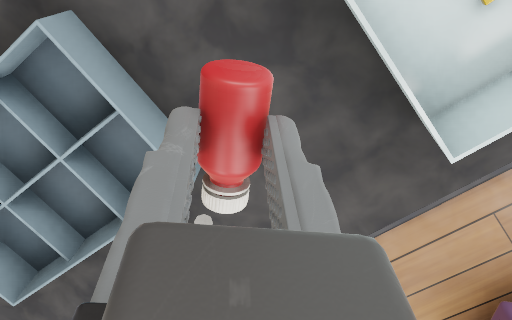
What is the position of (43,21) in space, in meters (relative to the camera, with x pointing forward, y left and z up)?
(0.287, 0.145, 0.095)

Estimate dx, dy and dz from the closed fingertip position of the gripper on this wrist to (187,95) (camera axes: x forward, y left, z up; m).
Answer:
(0.181, 0.048, 0.042)

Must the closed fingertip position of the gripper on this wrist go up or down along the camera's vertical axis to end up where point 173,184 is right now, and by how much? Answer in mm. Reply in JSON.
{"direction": "down", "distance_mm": 18}

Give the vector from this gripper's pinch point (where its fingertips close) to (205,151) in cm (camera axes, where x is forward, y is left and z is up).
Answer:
(-0.2, 1.0, -0.8)

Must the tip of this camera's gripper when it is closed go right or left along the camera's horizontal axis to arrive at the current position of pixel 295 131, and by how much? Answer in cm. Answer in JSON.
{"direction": "right", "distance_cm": 2.4}

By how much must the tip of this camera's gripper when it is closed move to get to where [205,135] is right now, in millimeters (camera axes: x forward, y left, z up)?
(-5, 10, -2)

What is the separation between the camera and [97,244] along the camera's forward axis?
37.6cm

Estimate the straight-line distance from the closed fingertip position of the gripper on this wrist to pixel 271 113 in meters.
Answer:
0.185

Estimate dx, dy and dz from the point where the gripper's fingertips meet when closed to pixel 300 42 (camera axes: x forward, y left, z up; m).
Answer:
(0.153, -0.044, 0.078)

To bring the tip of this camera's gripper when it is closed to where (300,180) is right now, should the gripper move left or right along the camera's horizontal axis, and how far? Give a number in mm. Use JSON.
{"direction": "right", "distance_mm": 23}

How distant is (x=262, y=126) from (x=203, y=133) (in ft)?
0.076

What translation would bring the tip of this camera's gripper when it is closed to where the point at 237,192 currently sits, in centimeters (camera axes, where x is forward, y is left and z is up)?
(0.9, -0.2, -2.6)

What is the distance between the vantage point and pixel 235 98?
151 millimetres

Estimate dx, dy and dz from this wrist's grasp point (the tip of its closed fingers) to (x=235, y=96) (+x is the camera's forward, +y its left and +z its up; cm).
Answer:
(-1.8, -0.2, 1.1)

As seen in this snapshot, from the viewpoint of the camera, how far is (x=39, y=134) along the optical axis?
0.339 metres

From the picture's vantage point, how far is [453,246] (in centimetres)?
40.7

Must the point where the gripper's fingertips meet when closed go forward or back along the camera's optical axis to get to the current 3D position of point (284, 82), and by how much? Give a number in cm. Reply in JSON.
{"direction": "forward", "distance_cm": 16.9}

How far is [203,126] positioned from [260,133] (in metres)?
0.022

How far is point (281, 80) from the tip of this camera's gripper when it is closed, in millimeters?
179

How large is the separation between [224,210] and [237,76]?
0.196 ft
